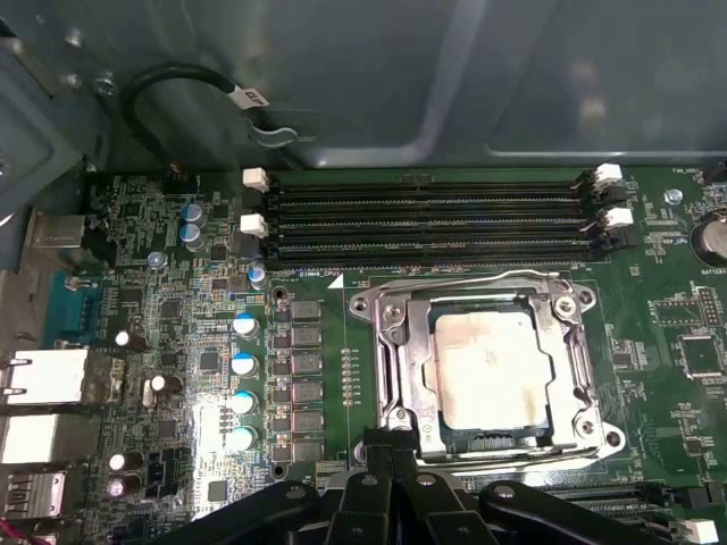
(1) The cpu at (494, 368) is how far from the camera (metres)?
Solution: 0.170 m from the camera.
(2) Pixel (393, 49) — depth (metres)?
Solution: Estimated at 0.145 m.
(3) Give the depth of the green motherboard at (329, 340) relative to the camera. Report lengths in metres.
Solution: Roughly 0.178 m.
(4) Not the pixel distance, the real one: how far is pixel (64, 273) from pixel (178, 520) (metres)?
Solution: Around 0.102 m, point to point.
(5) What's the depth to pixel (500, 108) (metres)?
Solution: Roughly 0.171 m from the viewpoint.
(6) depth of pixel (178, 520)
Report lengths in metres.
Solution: Approximately 0.156 m.
